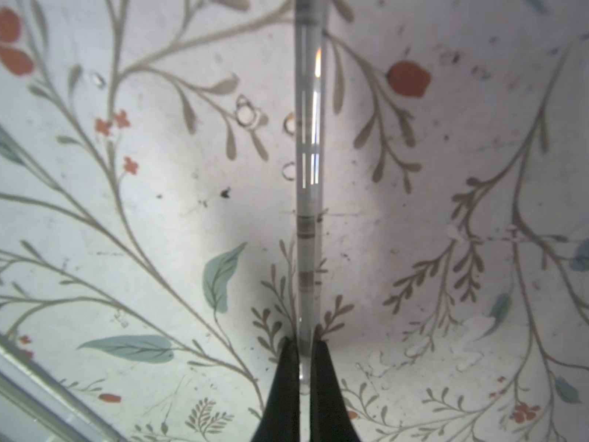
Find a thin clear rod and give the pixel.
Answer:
(308, 153)

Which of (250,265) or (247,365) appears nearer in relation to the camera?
(250,265)

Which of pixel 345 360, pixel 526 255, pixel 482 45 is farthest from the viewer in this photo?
pixel 345 360

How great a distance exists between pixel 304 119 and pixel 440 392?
0.13 m

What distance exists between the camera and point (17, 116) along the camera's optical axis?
0.06 meters

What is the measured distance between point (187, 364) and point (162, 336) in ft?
0.05

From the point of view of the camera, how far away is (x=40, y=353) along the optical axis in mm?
98

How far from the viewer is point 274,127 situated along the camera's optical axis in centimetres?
6.5

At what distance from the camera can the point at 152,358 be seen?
10.0 cm

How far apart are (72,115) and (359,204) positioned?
3.10 inches

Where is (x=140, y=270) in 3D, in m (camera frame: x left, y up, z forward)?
(0.050, -0.015, 0.083)

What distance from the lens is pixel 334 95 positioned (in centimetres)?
6.2

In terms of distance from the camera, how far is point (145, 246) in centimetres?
8.0

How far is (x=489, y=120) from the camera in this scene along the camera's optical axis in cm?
6.4

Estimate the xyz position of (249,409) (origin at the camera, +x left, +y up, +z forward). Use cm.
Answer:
(2.0, -8.0, 11.5)

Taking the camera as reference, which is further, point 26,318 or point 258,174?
point 26,318

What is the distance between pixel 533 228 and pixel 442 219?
0.03 meters

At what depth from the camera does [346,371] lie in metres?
0.11
